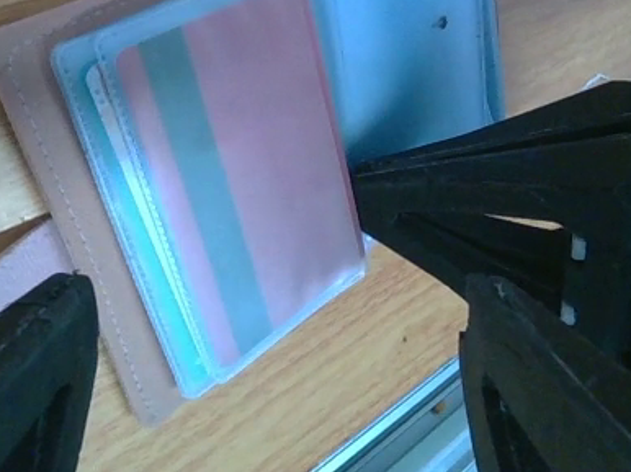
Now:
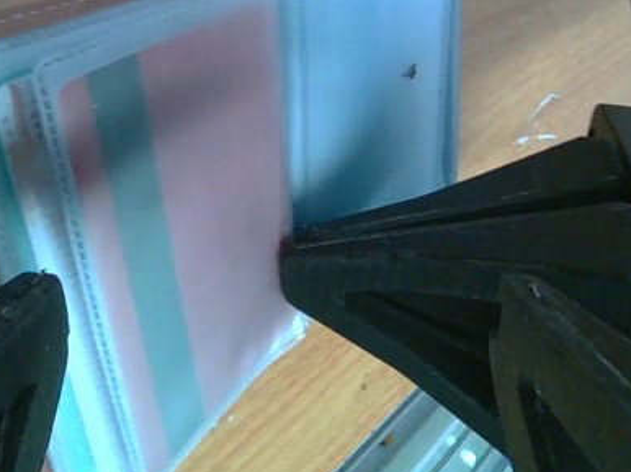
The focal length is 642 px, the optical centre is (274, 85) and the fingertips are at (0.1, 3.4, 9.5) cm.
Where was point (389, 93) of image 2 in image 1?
[424, 44]
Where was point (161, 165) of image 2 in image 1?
[212, 118]
